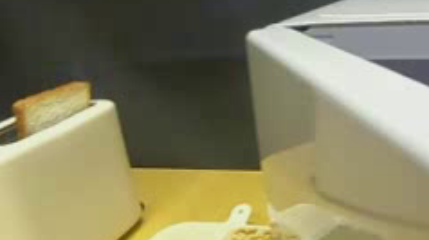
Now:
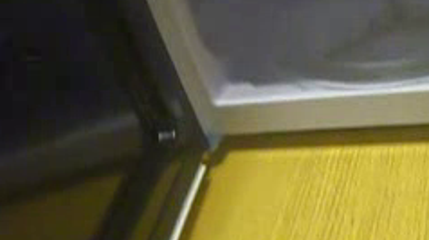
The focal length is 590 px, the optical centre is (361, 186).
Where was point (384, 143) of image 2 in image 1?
out of view
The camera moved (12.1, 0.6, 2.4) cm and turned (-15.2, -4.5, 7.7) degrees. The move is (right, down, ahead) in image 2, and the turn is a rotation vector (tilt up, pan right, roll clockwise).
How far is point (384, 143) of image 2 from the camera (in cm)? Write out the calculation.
In image 1: out of view, so can't triangulate
Estimated depth ≈ 41.0 cm
